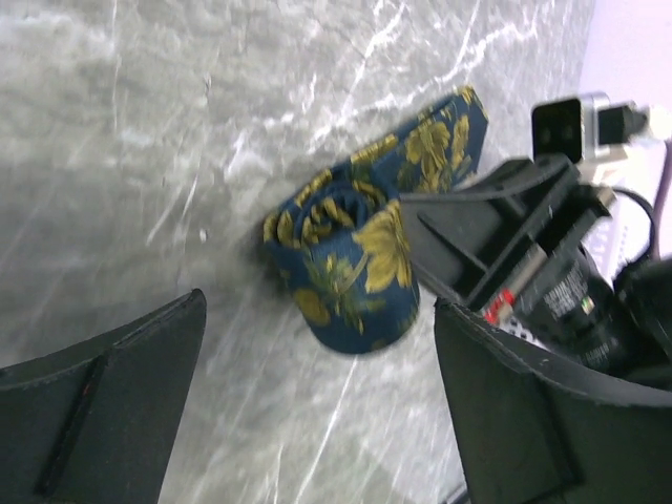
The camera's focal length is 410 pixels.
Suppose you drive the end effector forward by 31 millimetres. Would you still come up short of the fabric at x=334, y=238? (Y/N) N
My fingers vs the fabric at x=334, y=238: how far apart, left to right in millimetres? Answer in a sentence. Seen from the wrist camera, the fabric at x=334, y=238 is offset from the fingertips by 6 millimetres to the right.
